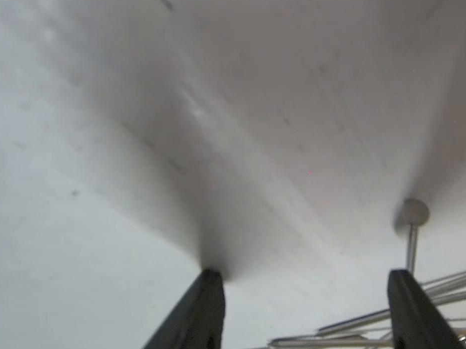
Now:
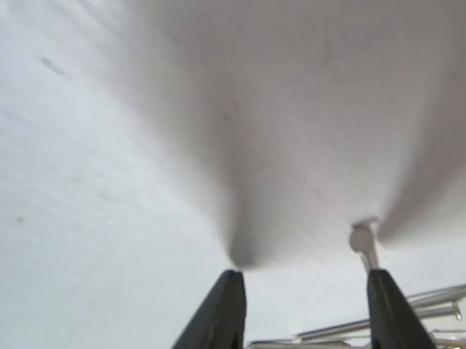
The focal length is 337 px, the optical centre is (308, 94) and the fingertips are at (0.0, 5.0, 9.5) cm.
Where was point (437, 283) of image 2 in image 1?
[461, 266]
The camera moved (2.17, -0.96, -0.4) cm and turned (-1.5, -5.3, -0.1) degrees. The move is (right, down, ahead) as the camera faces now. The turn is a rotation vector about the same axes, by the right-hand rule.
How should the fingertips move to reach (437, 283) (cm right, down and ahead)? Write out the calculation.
In image 1: (461, 266)
Lens distortion: small
Without the rotation = (461, 266) rotated by (1.5, 5.3, 0.1) degrees = (498, 263)
Shift in x = 498 − 437 = 61 px
Pixels from centre = 498 − 308 = 190 px
Depth = (focal length × move right − pixels from centre × move ahead) ÷ shift = (337 × 2.17 − 190 × (-0.4)) ÷ 61 = (731.29 − (-76)) ÷ 61 = 807.29 ÷ 61 = 13.2 cm
Right of the camera ≈ 5.1 cm
Down from the camera ≈ 7.0 cm
Offset = (right, down, depth) − fingertips = (5.1, 7.0, 13.2) − (0.0, 5.0, 9.5) = (5.1, 2.0, 3.7) cm
Would the fingertips close on that exact spot? no
